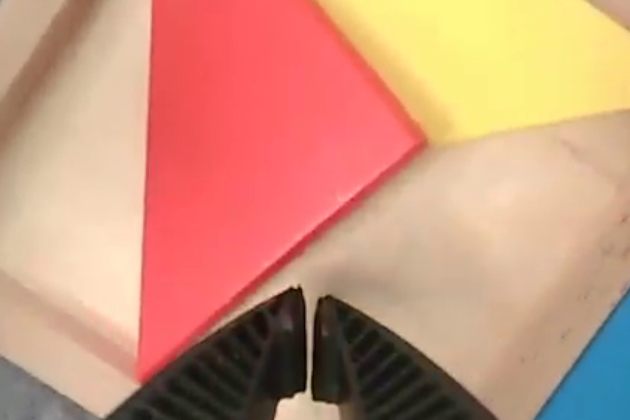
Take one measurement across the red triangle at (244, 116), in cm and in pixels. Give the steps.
True size ≈ 4.8 cm
Endpoints: (149, 113), (411, 123)
Size in the image = sqrt((411 - 149)^2 + (123 - 113)^2) = 262 px
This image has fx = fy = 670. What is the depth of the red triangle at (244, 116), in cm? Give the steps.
Depth = focal length * true size / size in the image = 670 * 4.8 / 262 = 12.3 cm
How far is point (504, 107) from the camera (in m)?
0.123
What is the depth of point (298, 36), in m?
0.120
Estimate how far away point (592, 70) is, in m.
0.121
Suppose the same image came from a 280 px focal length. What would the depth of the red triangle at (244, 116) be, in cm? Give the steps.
Depth = focal length * true size / size in the image = 280 * 4.8 / 262 = 5.1 cm
